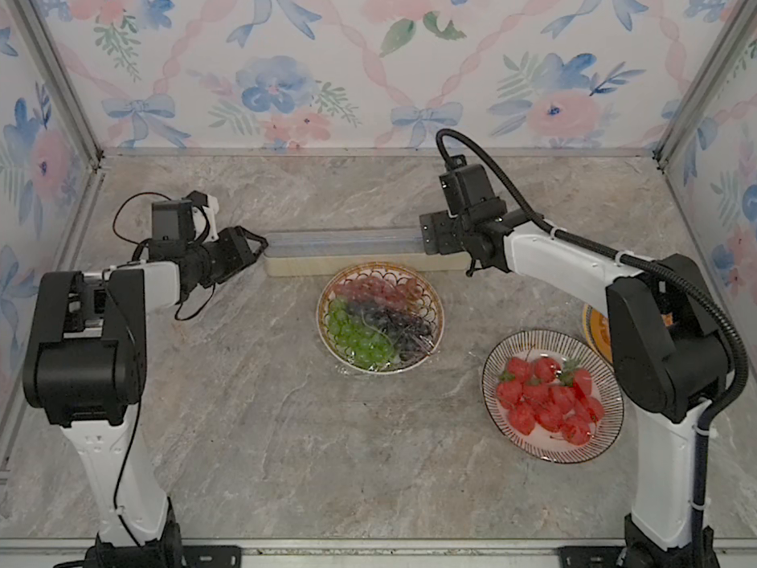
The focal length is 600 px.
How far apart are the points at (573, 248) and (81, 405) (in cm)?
51.5
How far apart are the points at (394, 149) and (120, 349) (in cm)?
83.9
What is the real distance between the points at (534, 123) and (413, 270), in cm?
44.1
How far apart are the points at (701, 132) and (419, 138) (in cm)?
54.6
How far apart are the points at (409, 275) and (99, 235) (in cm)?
57.6
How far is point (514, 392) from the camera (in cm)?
87.6
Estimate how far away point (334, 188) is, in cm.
118.2
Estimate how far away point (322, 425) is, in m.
0.889
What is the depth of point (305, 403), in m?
0.909
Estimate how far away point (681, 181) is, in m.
1.234
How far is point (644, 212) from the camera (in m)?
1.146
